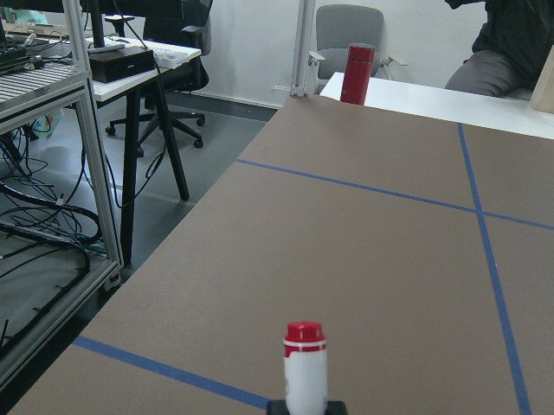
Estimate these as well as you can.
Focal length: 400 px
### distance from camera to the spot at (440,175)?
0.71 m.

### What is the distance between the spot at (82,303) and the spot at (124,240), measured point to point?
0.32 m.

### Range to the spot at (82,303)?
1.34 m.

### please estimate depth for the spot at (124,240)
1.60 m.

